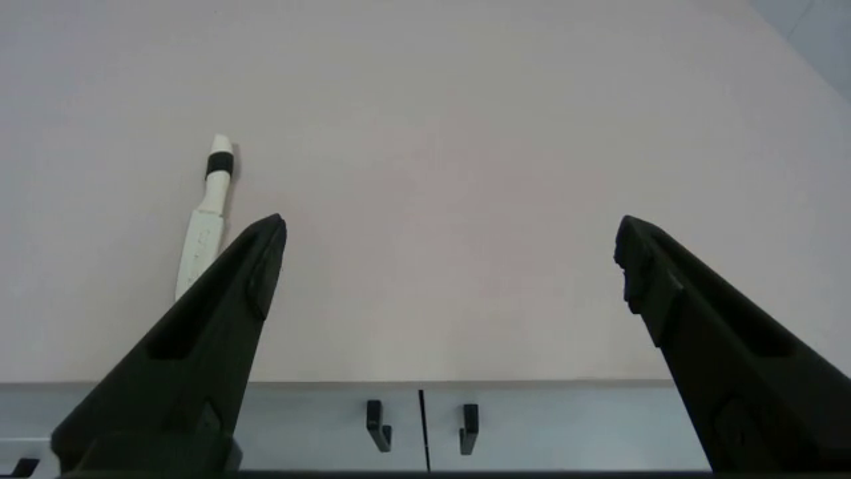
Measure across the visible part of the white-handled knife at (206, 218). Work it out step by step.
Real size ≈ 2.8 cm
Endpoints: (191, 215), (224, 223)
Size in the image = √((224 − 191)² + (223 − 215)²) = 34 px
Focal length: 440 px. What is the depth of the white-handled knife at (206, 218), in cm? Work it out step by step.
Depth = focal length × real size / size in the image = 440 × 2.8 / 34 = 36.2 cm
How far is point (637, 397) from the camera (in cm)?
28.7
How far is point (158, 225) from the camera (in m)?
0.353
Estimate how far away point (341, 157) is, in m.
0.390
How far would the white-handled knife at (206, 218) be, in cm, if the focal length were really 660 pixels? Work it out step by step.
Depth = focal length × real size / size in the image = 660 × 2.8 / 34 = 54.4 cm
